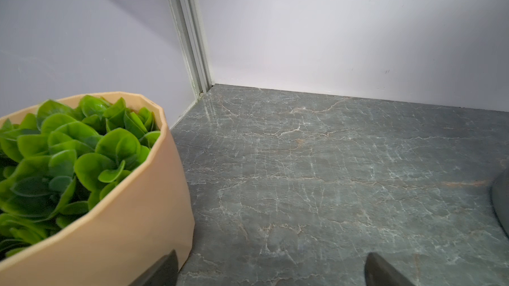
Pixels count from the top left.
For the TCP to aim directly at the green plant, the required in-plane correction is 11.1 centimetres to the left and 4.1 centimetres up.
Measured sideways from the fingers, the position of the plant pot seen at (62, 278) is 9.2 centimetres to the left.
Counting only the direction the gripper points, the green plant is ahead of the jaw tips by 3.5 centimetres.
